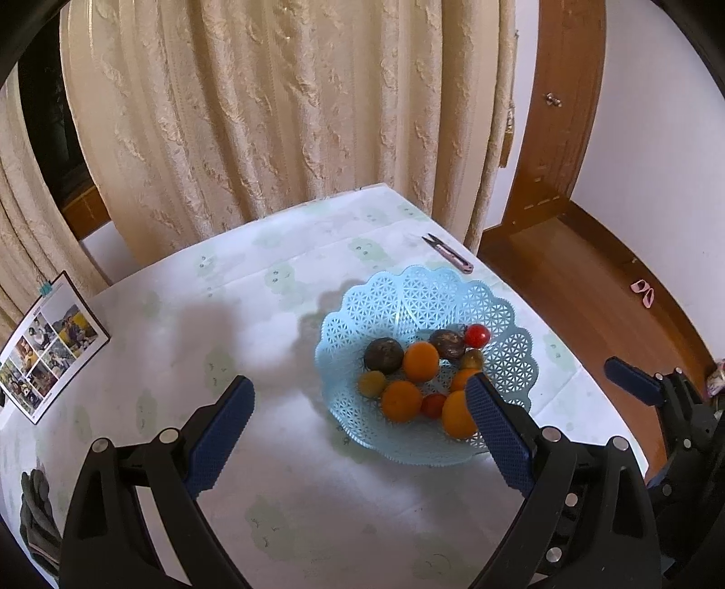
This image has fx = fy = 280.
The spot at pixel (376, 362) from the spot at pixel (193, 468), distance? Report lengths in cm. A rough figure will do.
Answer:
22 centimetres
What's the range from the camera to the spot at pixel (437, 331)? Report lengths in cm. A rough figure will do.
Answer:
It's about 29 centimetres away.
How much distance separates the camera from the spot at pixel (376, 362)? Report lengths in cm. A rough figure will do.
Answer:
It's about 27 centimetres away.
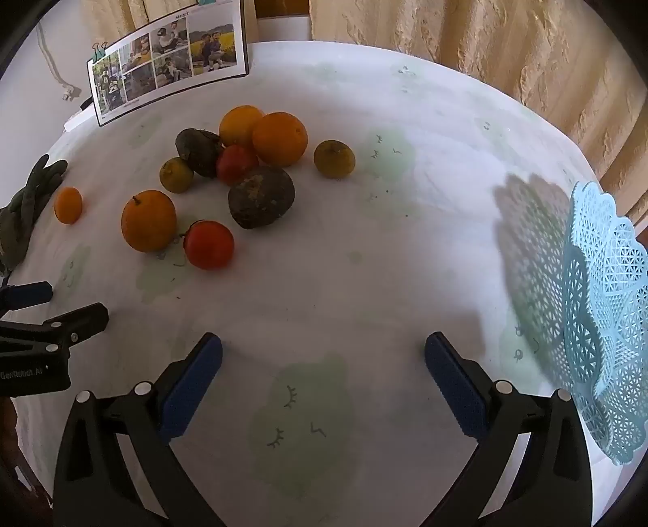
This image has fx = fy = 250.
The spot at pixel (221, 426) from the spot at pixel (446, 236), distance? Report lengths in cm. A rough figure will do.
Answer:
16 centimetres
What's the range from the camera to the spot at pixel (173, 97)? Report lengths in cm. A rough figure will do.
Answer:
It's about 25 centimetres away.
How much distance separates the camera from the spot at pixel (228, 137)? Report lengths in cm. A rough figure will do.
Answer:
It's about 15 centimetres away.
